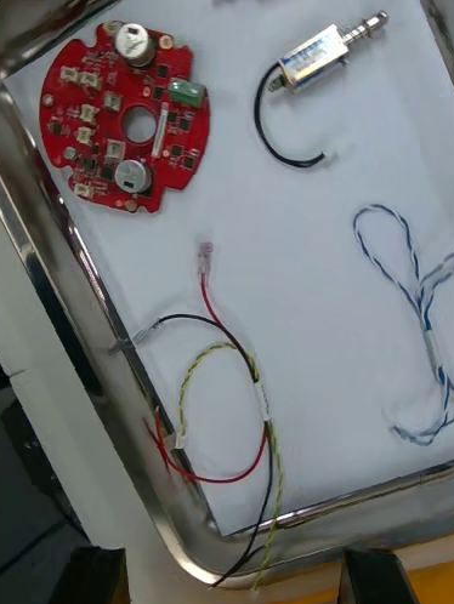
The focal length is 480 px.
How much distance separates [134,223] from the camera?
27.4 cm

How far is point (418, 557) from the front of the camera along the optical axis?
0.270m

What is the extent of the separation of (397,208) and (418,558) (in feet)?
0.664

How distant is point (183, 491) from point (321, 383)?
4.09 inches

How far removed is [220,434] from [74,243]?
140 millimetres

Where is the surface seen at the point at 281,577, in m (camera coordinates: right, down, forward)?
(0.030, 0.153, 0.255)

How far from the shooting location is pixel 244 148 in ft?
0.835

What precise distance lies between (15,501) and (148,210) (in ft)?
1.738

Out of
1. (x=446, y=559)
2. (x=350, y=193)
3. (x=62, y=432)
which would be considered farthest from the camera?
(x=62, y=432)

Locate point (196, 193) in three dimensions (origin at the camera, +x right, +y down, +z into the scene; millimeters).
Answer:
(-17, -59, 264)

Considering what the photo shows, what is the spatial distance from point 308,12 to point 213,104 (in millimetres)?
63

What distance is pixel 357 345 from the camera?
0.840 ft

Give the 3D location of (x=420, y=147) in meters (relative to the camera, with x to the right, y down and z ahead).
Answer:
(0.095, -0.076, 0.237)

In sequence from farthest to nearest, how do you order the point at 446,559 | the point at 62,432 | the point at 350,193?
1. the point at 62,432
2. the point at 446,559
3. the point at 350,193

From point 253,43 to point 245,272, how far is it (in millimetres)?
115

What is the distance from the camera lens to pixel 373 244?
0.812 ft

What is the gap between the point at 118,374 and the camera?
0.891ft

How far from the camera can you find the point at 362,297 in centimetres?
25.2

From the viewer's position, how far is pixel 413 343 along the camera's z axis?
9.83 inches

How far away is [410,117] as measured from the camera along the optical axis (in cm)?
23.6

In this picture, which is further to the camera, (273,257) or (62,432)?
(62,432)

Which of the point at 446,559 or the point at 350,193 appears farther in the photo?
the point at 446,559
